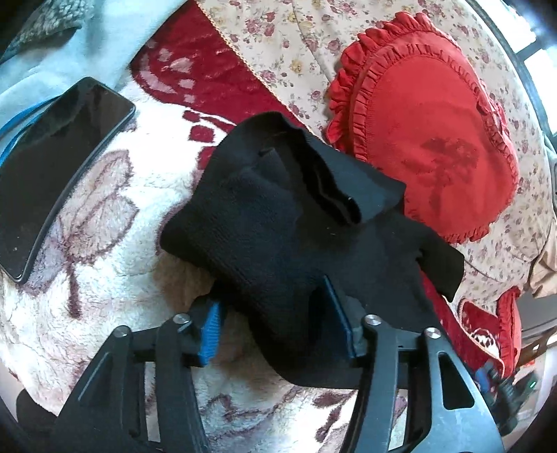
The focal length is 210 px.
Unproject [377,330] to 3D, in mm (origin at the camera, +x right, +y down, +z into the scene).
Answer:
(38, 38, 67)

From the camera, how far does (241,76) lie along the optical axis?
0.693 feet

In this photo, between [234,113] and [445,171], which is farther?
[445,171]

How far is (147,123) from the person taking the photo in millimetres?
136

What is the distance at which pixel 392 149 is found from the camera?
0.254 meters

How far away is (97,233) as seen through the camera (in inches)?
3.63

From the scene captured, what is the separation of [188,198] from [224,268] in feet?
0.217

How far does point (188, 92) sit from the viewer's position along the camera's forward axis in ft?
0.579

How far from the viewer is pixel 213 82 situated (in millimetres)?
194

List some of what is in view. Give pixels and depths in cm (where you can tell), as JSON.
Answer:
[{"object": "black phone", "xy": [59, 171]}, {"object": "floral sheet", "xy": [295, 44], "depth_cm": 27.1}, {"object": "red frilled round cushion", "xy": [427, 121], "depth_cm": 20.7}]

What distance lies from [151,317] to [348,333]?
0.098 metres

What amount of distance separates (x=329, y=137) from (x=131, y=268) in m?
0.332

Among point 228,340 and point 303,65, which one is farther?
point 303,65

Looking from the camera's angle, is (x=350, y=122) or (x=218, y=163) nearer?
(x=218, y=163)

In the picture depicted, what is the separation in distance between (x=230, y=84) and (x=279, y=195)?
186 millimetres

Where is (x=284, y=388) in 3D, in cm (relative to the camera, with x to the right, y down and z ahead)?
(0.5, 10.4, 11.1)

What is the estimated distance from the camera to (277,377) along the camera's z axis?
0.113 m

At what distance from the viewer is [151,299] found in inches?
3.88
